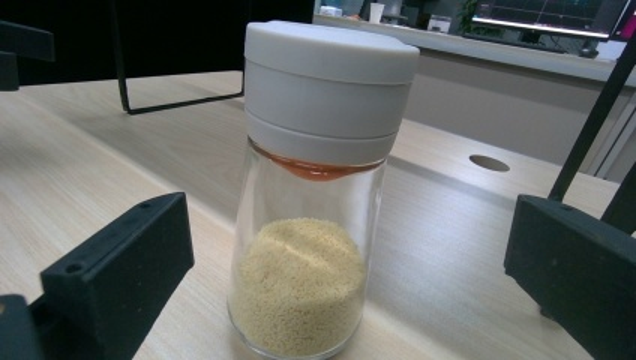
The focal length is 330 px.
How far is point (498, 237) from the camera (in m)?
0.284
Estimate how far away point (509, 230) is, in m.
0.297
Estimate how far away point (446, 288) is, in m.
0.219
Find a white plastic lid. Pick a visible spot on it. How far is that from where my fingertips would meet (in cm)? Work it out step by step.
Where the fingertips would meet: at (343, 199), depth: about 11.2 cm
White plastic lid: at (330, 75), depth: about 9.6 cm
Ahead = object depth - fingertip depth = 9.6 - 11.2 = -1.6 cm
Right of the fingertips: about -0.5 cm
Down from the fingertips: about -3.7 cm
Distance = sqrt(ahead^2 + right^2 + down^2) = sqrt((-1.6)^2 + (-0.5)^2 + (-3.7)^2) = 4.1 cm
